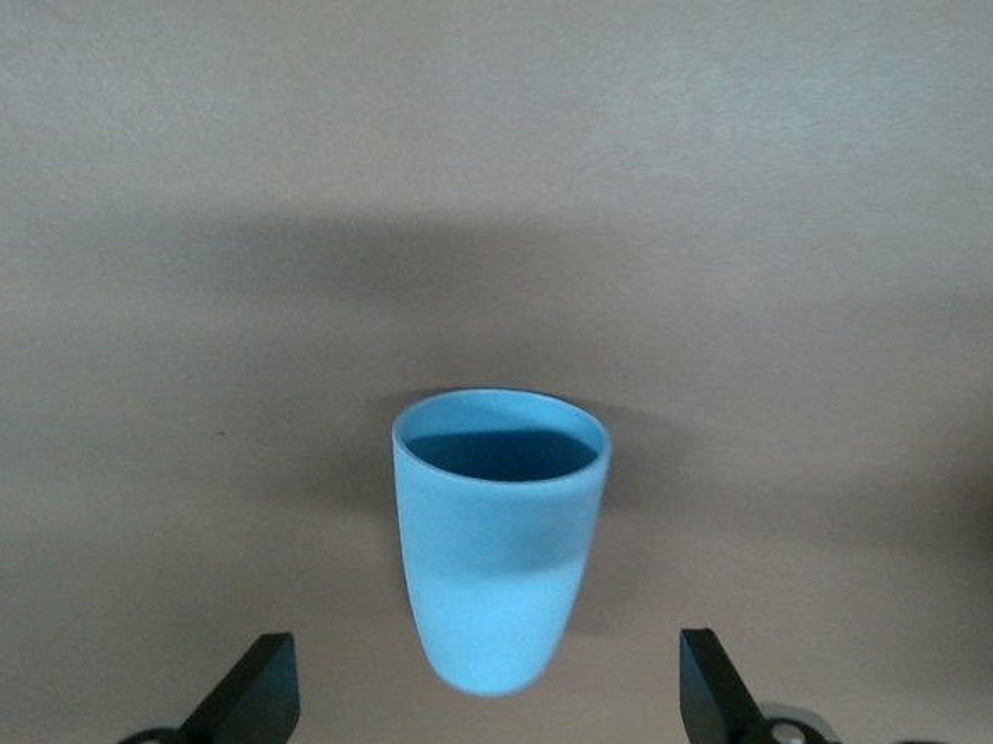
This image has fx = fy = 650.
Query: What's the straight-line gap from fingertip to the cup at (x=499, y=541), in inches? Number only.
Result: 2.4
